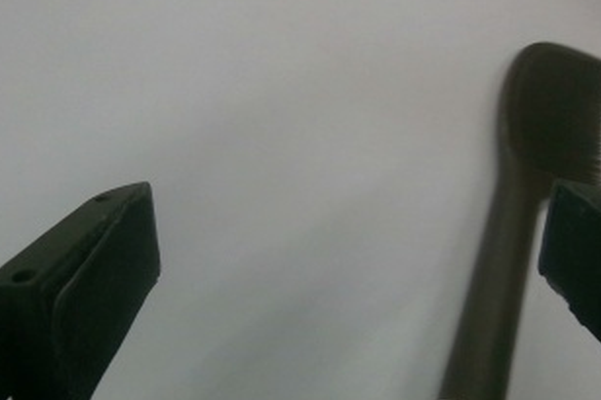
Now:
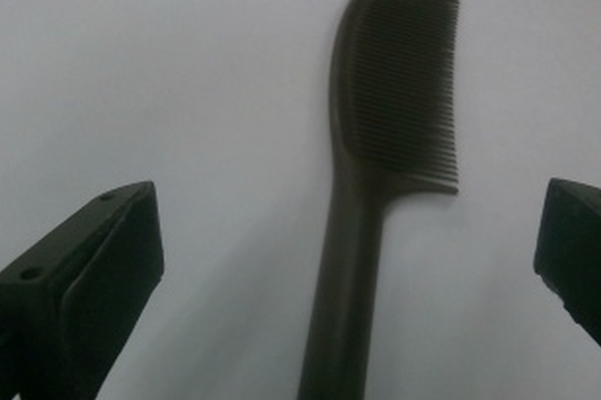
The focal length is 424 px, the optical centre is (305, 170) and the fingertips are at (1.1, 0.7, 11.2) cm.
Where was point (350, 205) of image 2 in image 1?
[510, 198]
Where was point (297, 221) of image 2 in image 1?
[459, 218]
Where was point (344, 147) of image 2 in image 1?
[509, 147]
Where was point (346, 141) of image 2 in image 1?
[512, 142]
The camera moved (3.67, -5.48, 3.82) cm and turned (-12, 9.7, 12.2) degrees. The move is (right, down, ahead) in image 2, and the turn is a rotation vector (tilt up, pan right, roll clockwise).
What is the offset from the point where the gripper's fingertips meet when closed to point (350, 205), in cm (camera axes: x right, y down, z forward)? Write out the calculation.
Same point in image 1: (510, 198)
Lens distortion: small
Without the rotation = (510, 198) rotated by (12, -9.7, -12.2) degrees = (422, 75)
Shift in y = 75 - 205 = -130 px
Pixels from centre = 75 - 170 = -95 px
Depth = (focal length * move down - pixels from centre * move ahead) / shift = (424 * (-5.48) - (-95) * 3.82) / (-130) = (-2323.52 - (-362.9)) / (-130) = -1960.62 / (-130) = 15.1 cm
Right of the camera = (x - centre x) * depth / focal length = (350 - 305) * 15.1 / 424 = 1.6 cm
Down from the camera = (y - centre y) * depth / focal length = (205 - 170) * 15.1 / 424 = 1.2 cm
From the fingertips = (right, down, depth) - fingertips = (1.6, 1.2, 15.1) - (1.1, 0.7, 11.2) = (0.5, 0.5, 3.9) cm
Between the fingers? no
